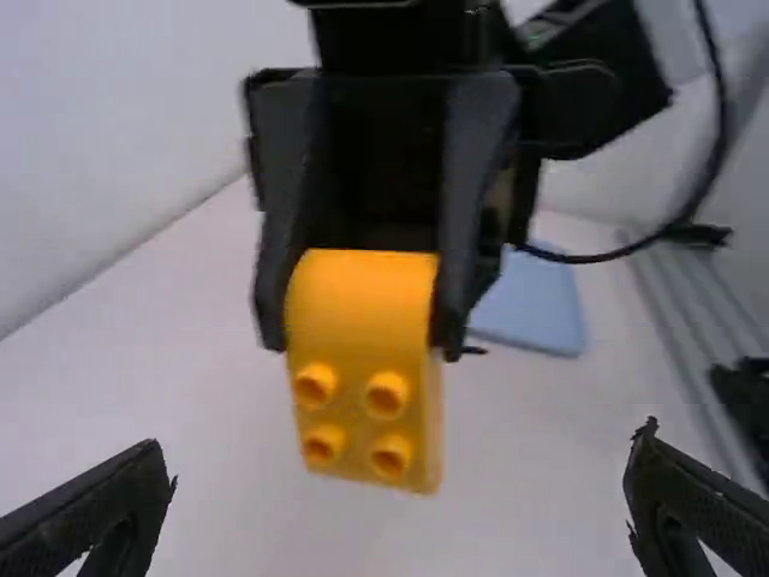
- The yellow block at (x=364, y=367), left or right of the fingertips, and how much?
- Looks like 0.7 centimeters to the left.
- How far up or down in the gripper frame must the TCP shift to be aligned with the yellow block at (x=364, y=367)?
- Around 1.6 centimeters up, I think.
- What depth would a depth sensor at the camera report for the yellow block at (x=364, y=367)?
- Approximately 9.8 centimeters.
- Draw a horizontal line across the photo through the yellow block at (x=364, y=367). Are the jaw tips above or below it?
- The jaw tips appear below the yellow block at (x=364, y=367) in the photo.
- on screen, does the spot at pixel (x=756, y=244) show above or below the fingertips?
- In the picture, the spot at pixel (x=756, y=244) is above the fingertips.
